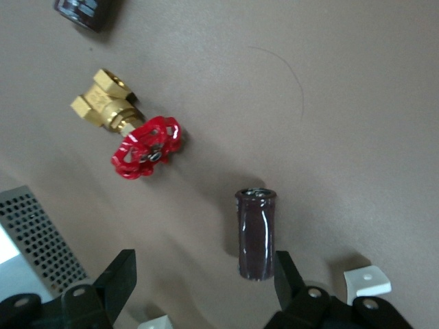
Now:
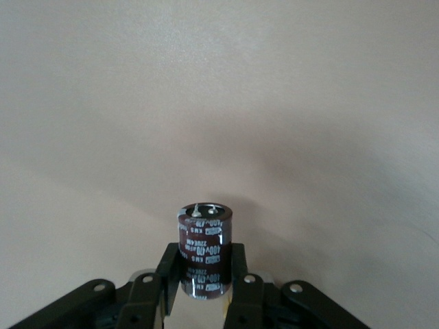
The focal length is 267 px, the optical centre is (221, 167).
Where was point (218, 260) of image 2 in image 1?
moved
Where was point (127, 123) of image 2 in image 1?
out of view
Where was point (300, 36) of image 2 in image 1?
out of view
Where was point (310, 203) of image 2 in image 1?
[193, 11]
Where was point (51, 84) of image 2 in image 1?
out of view
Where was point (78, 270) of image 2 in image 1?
out of view
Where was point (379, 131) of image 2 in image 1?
out of view
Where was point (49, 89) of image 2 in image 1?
out of view
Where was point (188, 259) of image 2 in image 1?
moved
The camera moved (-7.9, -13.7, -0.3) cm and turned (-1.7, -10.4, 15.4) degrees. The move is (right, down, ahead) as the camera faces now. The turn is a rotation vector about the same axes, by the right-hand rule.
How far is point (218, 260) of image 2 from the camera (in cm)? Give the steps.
Same point in image 1: it moved, so can't triangulate
Estimated depth ~ 14.0 cm
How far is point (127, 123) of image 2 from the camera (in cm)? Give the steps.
Same point in image 1: out of view, so can't triangulate
Estimated depth ~ 20.0 cm
